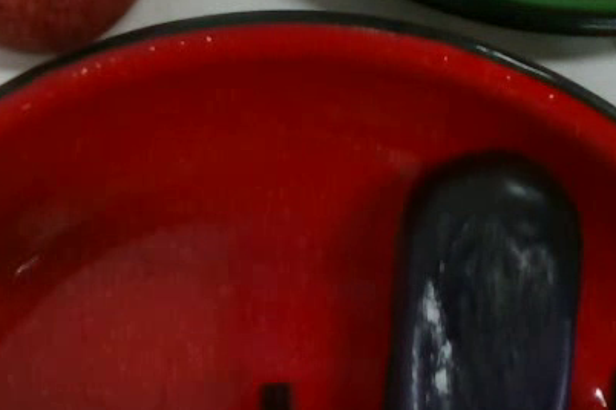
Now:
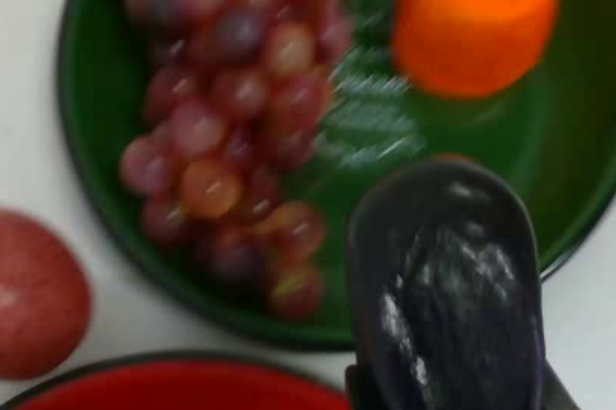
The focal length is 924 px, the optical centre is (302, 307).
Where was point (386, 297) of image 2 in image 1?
moved
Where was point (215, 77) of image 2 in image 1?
out of view
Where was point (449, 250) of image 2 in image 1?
moved
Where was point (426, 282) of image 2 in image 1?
moved
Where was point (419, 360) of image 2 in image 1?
moved
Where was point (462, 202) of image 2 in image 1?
moved
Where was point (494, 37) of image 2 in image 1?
out of view
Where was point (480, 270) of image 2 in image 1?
moved
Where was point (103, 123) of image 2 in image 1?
out of view
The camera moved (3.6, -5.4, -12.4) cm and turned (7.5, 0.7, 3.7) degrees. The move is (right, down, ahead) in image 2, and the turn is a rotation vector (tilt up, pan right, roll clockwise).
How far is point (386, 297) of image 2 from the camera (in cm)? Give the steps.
In image 1: it moved, so can't triangulate
Depth by eye ≈ 16.8 cm
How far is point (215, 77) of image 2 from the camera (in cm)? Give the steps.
In image 1: out of view, so can't triangulate
Depth by eye ≈ 32.4 cm
